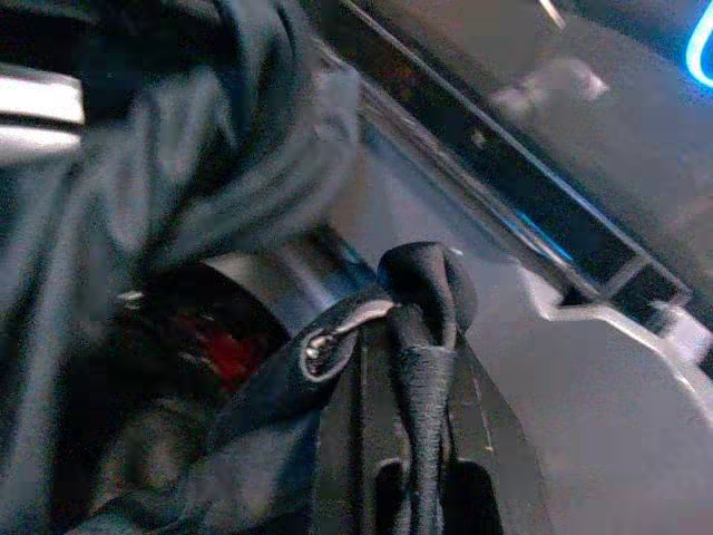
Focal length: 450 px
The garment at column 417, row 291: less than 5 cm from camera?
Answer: No.
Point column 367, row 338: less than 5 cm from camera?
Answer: No.
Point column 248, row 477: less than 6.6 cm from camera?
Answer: No.
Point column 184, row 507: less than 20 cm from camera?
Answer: Yes.
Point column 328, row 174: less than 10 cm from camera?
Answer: No.
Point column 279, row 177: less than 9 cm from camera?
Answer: No.
